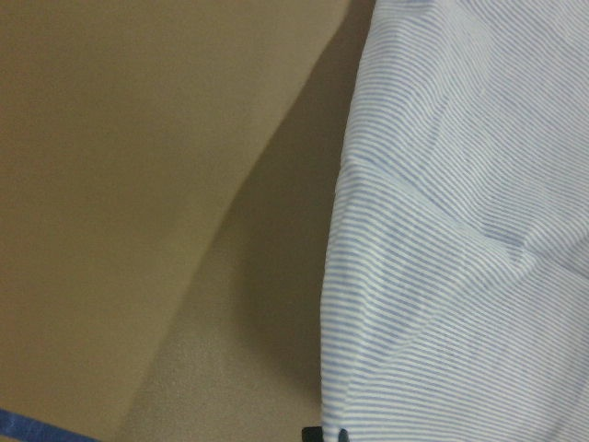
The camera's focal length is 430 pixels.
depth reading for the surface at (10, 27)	16.0 cm
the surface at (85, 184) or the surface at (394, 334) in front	The surface at (85, 184)
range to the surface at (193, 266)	19.3 cm
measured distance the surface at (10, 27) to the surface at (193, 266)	11.7 cm
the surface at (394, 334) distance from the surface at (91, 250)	14.1 cm
